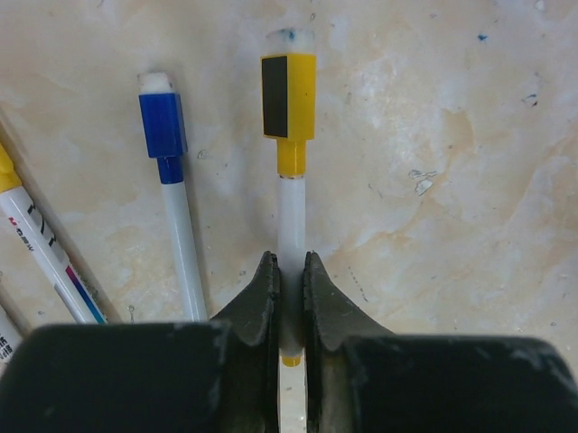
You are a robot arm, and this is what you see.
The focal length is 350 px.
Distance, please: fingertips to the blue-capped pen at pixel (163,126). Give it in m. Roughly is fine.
0.07 m
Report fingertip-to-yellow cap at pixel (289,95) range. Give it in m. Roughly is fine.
0.07 m
